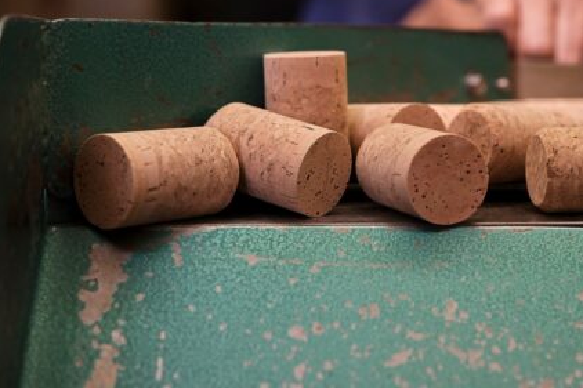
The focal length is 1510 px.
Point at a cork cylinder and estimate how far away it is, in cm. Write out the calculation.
Pixel: (154, 176)
Opposite edges: (73, 184), (236, 166)
Size in pixels = √((236 − 73)² + (184 − 166)²) = 164 px
Real size ≈ 4.1 cm
Depth = focal length × real size ÷ size in pixels = 1510 × 4.1 ÷ 164 = 37.7 cm
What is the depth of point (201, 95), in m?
0.406
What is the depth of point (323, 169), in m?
0.384
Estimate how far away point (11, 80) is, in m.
0.364
